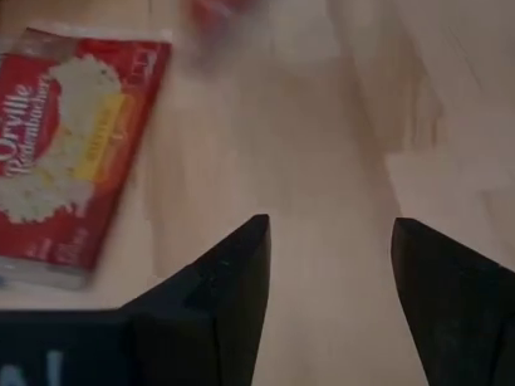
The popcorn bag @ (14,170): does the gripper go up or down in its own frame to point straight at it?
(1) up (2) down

(2)

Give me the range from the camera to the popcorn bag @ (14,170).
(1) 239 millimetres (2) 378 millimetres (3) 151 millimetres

(1)

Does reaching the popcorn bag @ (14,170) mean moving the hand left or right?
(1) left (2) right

(1)

